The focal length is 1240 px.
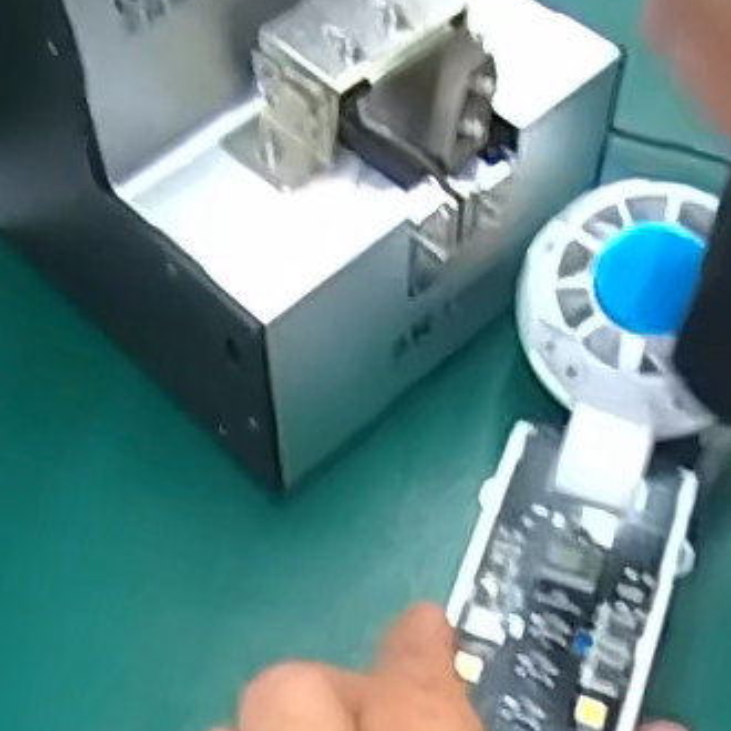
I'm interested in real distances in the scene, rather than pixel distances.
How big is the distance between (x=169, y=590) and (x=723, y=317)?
16.1 cm

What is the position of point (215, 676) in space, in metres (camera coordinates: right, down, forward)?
(-0.038, 0.078, 0.316)

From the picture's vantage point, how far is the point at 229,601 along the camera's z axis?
1.054ft

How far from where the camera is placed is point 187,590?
32.2 cm

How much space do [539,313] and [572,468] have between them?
39 millimetres

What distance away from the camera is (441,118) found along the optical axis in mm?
294

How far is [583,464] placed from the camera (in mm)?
309

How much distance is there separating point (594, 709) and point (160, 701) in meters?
0.108

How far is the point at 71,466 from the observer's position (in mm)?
331

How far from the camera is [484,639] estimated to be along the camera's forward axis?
285mm

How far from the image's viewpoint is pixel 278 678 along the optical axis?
0.822 ft

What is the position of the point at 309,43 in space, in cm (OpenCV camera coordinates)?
(-1.3, -7.3, 27.6)

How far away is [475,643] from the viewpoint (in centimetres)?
28.4

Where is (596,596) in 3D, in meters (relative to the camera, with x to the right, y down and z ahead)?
(0.052, 0.052, 0.289)

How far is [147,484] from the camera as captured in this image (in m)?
0.333

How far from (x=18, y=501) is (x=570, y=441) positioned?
144mm
